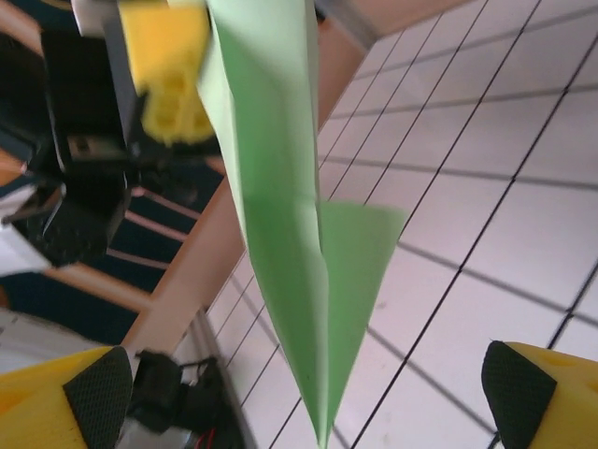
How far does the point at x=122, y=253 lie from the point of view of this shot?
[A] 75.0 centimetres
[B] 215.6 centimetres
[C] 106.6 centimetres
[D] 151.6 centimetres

A

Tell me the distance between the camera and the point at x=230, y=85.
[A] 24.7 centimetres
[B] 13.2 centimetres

B

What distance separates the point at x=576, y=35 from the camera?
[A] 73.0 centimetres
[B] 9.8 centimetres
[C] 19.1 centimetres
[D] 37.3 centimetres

D

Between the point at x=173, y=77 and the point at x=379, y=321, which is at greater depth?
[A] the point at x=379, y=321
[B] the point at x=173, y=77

A

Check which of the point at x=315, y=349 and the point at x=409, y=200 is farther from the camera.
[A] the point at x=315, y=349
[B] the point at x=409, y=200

B

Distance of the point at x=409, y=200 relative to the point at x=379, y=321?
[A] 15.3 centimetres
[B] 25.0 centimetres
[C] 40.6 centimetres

A

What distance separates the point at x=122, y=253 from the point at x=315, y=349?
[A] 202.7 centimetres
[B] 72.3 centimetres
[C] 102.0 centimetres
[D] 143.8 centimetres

B

